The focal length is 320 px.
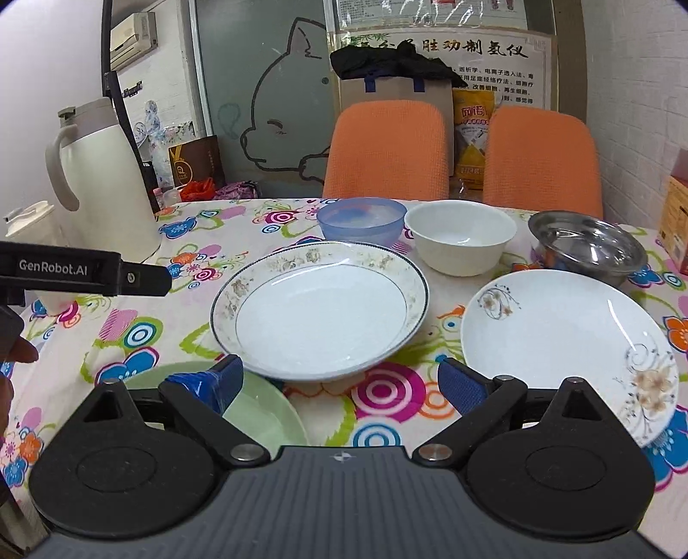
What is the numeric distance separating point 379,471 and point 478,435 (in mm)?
26

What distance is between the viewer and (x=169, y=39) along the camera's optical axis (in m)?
1.29

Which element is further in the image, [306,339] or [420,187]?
[420,187]

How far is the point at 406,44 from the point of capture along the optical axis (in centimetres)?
100.2

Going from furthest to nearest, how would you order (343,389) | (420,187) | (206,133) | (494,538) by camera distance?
(206,133) → (420,187) → (343,389) → (494,538)

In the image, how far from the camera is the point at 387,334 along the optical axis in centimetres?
24.5

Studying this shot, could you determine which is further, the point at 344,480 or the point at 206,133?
the point at 206,133

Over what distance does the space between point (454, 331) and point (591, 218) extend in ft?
0.79

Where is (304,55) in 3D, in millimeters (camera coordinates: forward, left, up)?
(1212, 189, 1043)

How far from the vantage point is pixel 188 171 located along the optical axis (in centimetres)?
149.5

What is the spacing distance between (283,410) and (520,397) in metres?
0.14

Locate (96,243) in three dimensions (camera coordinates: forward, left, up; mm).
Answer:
(356, 355, 54)

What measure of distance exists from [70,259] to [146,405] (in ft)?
0.27

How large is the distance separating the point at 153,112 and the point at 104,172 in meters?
1.85

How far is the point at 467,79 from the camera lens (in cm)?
104.5

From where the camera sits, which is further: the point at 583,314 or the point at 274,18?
the point at 274,18

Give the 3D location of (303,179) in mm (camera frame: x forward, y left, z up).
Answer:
(1596, 213, 523)

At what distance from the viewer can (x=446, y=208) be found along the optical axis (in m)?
0.35

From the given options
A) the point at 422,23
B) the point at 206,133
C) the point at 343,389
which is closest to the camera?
the point at 343,389

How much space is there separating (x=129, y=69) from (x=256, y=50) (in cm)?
111.4

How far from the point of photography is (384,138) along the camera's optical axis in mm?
851

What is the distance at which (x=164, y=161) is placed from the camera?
5.807 feet

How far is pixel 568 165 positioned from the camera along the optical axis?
699mm
